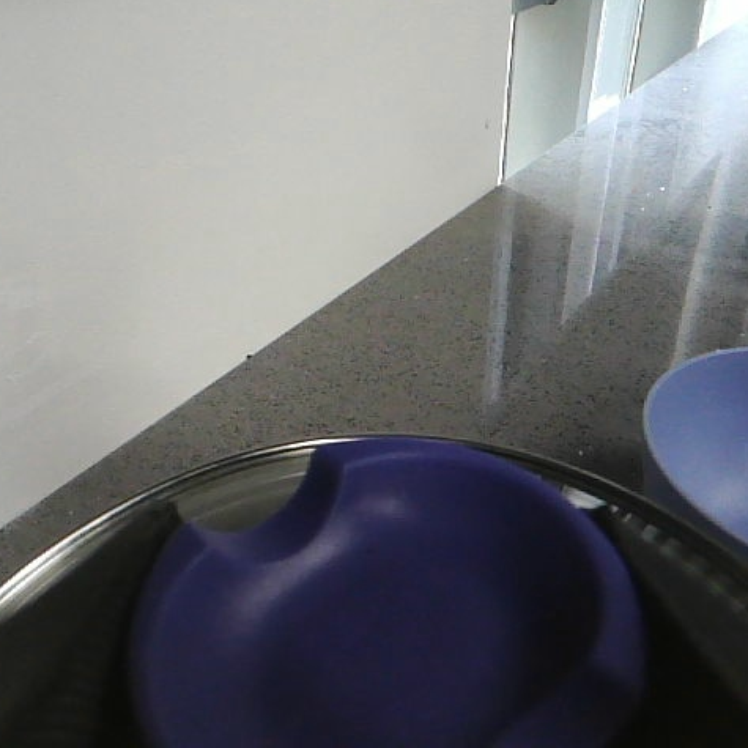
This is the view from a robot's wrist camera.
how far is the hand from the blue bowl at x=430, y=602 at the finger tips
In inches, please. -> Estimated at 0.5 in.
